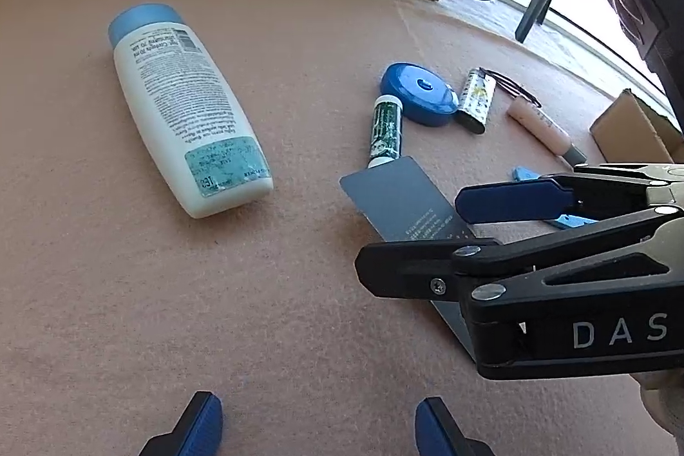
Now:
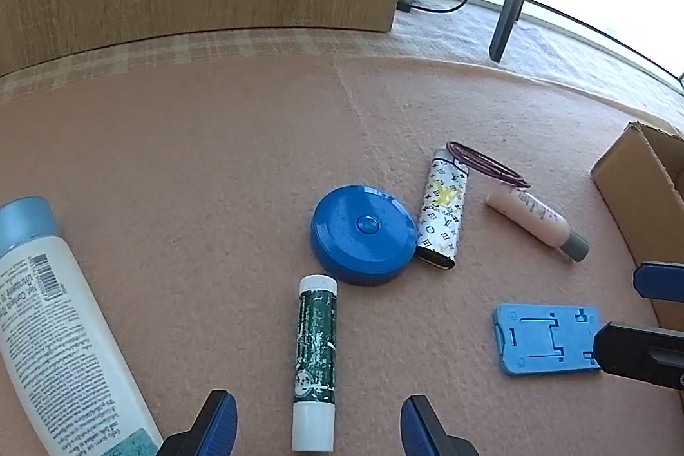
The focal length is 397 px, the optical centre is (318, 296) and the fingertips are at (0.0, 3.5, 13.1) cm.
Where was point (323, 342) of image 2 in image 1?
[394, 128]
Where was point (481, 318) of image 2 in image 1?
[504, 172]
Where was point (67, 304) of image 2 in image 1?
[202, 57]
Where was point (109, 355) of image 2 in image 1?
[230, 93]
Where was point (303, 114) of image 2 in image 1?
[373, 26]
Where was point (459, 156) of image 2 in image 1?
[488, 77]
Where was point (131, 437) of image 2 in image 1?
[243, 138]
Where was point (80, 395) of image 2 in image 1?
[205, 102]
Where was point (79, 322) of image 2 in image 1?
[211, 68]
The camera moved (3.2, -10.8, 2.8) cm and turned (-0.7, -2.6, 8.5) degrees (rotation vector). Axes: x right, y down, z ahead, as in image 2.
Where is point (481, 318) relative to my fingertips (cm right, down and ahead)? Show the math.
In image 1: (504, 172)
Lens distortion: too large to triangulate
Depth: about 18.5 cm
Right of the camera: about 8.1 cm
Down from the camera: about 1.1 cm
From the fingertips = (right, down, depth) - fingertips = (8.1, 1.1, 18.5) - (0.0, 3.5, 13.1) = (8.1, -2.4, 5.4) cm
Between the fingers? no
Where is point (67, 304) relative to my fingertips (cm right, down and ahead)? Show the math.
In image 1: (202, 57)
Lens distortion: too large to triangulate
Depth: about 12.9 cm
Right of the camera: about -9.6 cm
Down from the camera: about 0.3 cm
From the fingertips = (right, down, depth) - fingertips = (-9.6, 0.3, 12.9) - (0.0, 3.5, 13.1) = (-9.6, -3.2, -0.2) cm
Between the fingers? no
